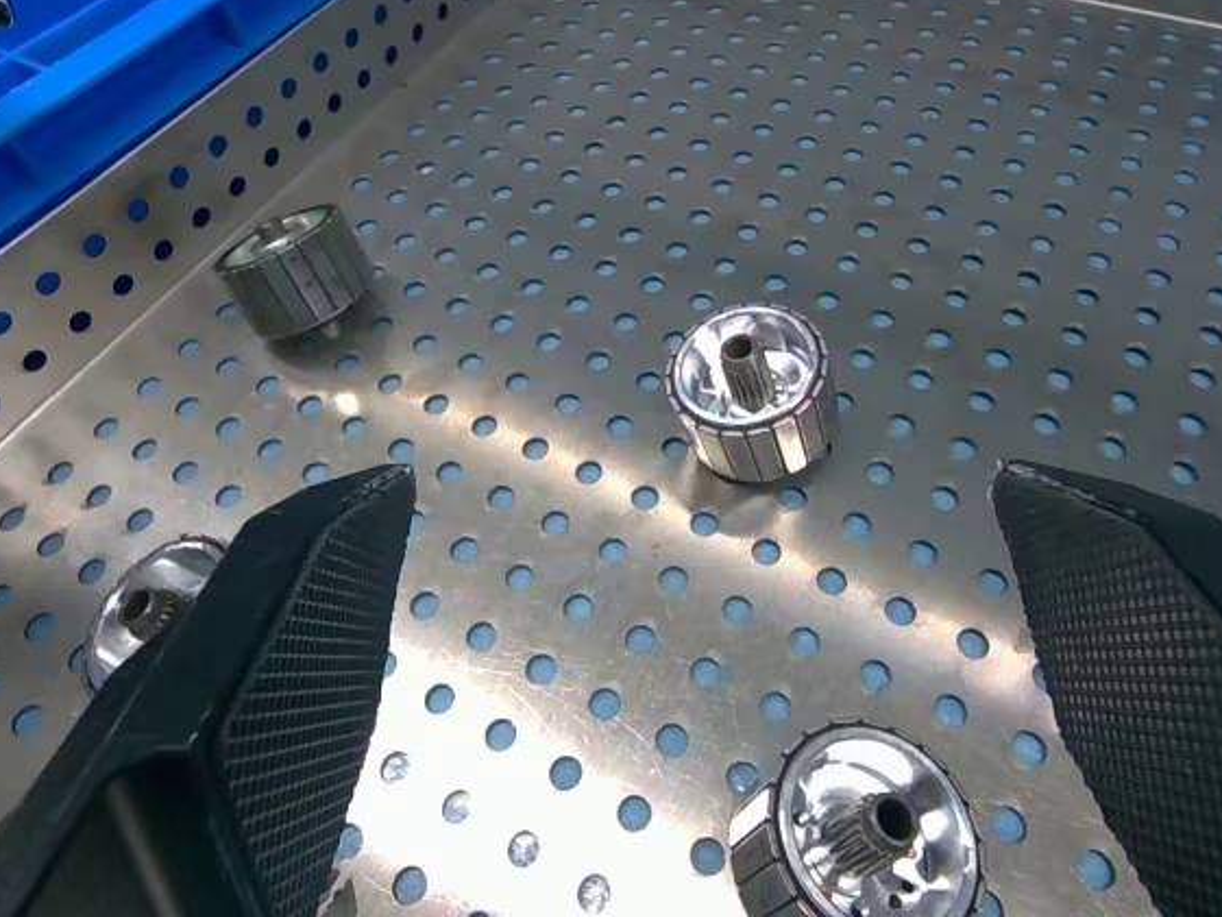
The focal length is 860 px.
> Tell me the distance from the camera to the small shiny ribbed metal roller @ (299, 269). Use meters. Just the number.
0.236
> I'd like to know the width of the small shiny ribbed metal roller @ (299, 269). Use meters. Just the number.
0.037
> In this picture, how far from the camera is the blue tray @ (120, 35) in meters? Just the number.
0.255
